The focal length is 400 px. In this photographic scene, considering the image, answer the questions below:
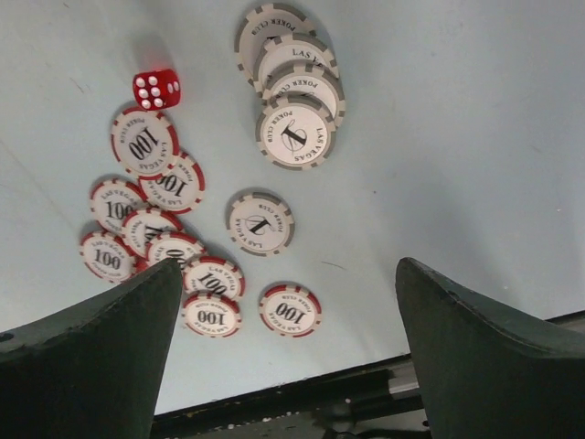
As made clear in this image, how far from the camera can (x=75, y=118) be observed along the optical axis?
21.6 cm

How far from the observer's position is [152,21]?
18.8 cm

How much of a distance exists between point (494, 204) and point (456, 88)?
0.063 metres

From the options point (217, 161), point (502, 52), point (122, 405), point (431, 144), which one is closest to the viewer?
point (122, 405)

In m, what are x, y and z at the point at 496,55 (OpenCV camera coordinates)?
(0.090, -0.072, 0.173)

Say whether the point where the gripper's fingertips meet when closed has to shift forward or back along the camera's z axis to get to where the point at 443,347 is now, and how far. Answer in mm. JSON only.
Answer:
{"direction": "back", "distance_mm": 46}

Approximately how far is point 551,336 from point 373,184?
0.453ft

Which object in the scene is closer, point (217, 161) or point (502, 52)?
point (502, 52)

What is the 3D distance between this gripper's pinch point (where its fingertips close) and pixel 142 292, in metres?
0.056

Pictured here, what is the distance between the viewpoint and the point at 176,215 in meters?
0.233

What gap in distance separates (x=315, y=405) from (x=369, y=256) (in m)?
0.131

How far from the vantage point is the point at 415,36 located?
0.174 m

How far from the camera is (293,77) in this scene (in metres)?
0.178

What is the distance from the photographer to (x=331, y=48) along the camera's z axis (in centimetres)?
18.1

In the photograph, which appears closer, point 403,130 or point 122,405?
point 122,405

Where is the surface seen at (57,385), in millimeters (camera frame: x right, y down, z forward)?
(-43, 31, 71)

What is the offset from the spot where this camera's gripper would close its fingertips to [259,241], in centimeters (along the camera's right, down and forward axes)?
(-1.7, -0.5, 8.1)

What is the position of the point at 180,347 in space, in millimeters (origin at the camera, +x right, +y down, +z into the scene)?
(-81, 92, 282)

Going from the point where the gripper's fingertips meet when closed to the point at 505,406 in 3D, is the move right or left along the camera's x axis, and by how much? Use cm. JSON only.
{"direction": "right", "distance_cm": 4.2}

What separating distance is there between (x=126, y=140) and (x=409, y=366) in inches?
8.81

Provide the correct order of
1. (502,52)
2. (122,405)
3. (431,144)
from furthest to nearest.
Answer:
(431,144), (502,52), (122,405)

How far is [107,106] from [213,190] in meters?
0.072

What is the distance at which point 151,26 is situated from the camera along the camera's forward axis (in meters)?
0.189

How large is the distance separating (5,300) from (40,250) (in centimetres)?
6.5

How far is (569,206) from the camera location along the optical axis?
197 millimetres

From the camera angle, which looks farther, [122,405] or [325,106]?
[325,106]

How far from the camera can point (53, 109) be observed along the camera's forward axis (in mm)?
216
